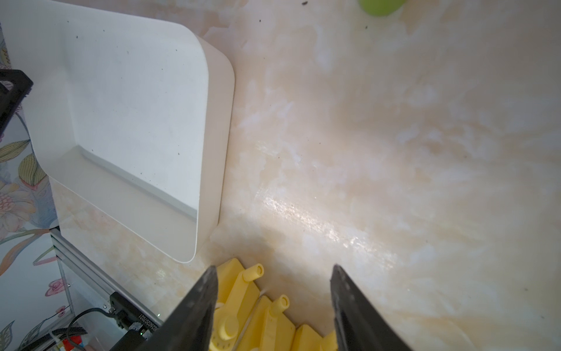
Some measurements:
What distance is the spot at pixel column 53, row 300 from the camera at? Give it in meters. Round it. 0.50
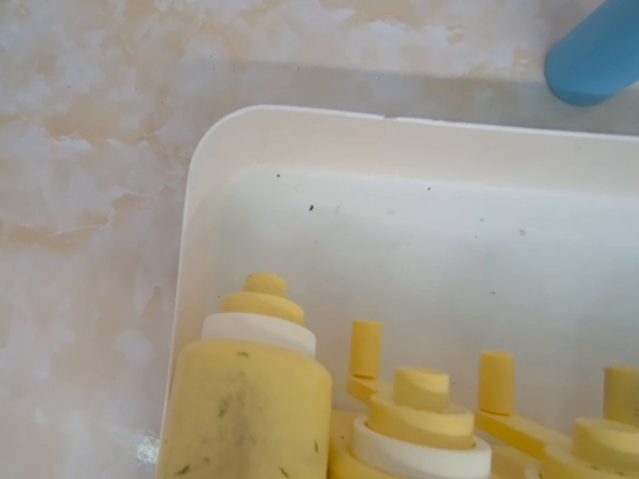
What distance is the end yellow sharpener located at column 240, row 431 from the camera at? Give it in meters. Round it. 0.11
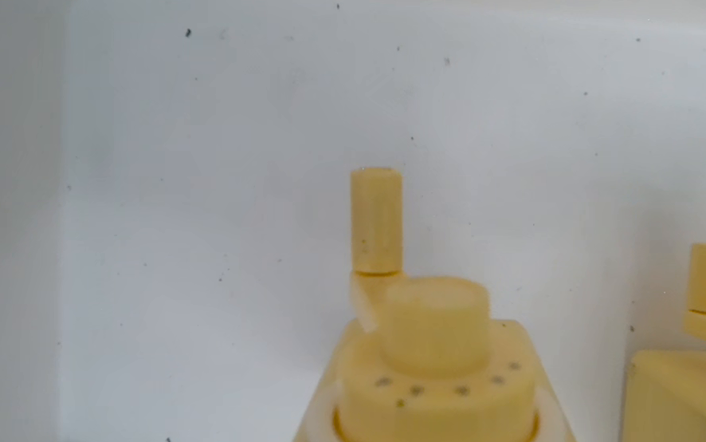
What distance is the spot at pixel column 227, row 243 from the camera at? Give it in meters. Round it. 0.19
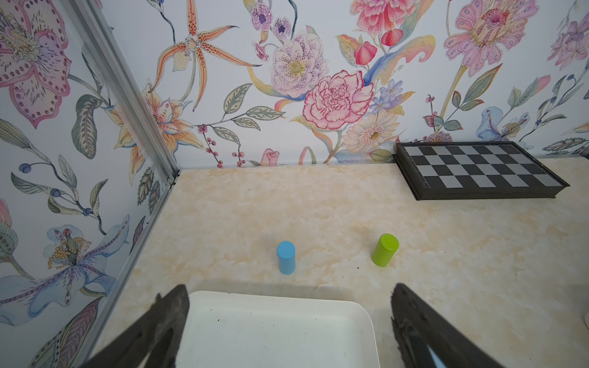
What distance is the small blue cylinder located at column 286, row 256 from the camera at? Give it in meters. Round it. 0.33
